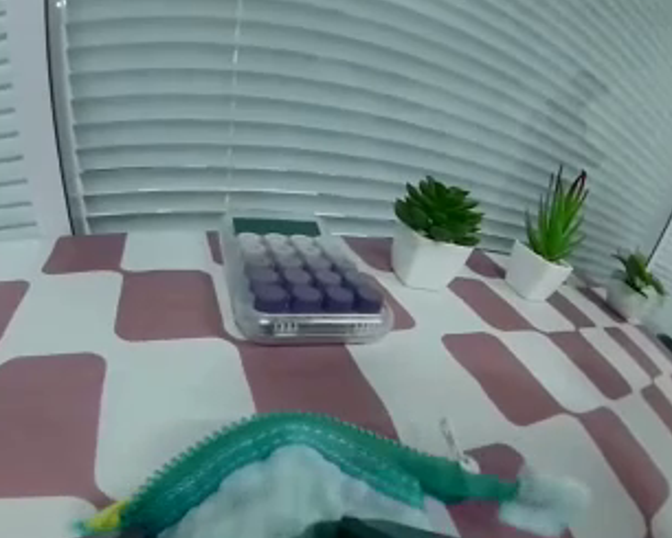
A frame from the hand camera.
- which is deeper the spot at (394, 73) or the spot at (163, 161)
- the spot at (394, 73)
- Checking: how far is the spot at (47, 255) from my camera right now?
- 20.7cm
- What's the z-distance of the spot at (493, 348) from the camera?
- 24.4cm
